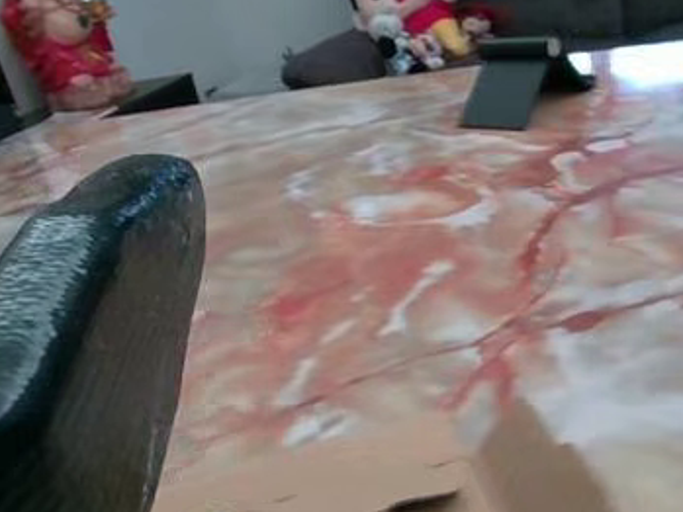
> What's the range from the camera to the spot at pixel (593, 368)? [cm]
30.6 cm
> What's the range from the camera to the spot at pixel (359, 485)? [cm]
26.5 cm
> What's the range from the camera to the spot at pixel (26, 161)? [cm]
88.7 cm
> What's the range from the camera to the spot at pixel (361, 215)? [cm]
51.1 cm
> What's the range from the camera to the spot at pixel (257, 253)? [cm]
49.1 cm
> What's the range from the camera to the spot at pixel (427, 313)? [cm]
37.6 cm
